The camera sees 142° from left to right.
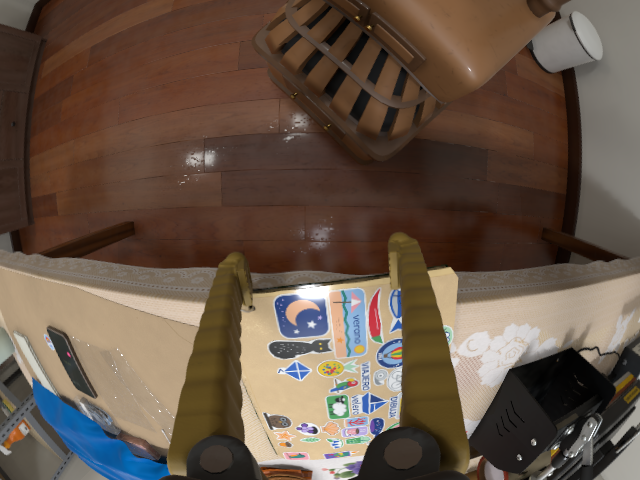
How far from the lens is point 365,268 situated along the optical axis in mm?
1046

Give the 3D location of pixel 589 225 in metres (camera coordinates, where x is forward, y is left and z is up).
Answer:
(0.793, -1.376, 0.074)

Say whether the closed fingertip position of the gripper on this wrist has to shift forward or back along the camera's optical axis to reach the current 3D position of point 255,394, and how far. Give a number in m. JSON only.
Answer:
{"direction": "forward", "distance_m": 0.041}

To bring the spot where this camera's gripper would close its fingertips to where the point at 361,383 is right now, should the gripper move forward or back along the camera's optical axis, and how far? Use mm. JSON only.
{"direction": "forward", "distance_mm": 34}

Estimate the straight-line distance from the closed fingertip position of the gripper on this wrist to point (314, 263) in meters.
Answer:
0.81

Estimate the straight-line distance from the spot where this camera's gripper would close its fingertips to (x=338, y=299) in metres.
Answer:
0.04

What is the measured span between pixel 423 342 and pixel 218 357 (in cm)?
8.2

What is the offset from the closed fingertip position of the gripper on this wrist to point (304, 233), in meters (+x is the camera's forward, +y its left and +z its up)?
(0.777, 0.060, 0.047)

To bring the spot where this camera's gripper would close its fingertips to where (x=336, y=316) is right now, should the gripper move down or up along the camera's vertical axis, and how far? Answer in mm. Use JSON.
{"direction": "down", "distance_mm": 52}

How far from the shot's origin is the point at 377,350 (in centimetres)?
25.4

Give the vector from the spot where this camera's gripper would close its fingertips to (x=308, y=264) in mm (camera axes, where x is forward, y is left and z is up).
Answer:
(809, 45, -78)

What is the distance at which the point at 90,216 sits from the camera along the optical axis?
98.6 cm

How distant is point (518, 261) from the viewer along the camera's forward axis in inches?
41.04

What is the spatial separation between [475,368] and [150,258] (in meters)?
1.28

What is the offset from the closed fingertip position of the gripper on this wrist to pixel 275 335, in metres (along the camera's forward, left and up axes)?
(0.016, 0.044, -0.076)

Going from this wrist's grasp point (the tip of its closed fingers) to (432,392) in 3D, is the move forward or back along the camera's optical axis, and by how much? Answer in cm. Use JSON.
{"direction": "back", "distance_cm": 17.0}

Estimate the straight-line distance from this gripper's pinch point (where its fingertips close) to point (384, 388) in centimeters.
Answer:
18.1

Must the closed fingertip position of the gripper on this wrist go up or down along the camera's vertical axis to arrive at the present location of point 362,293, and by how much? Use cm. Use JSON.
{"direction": "down", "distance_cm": 2.8}

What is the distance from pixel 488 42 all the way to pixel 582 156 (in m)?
1.31

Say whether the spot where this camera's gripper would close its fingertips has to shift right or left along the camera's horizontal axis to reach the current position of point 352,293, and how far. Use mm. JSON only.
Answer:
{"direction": "right", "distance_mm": 32}
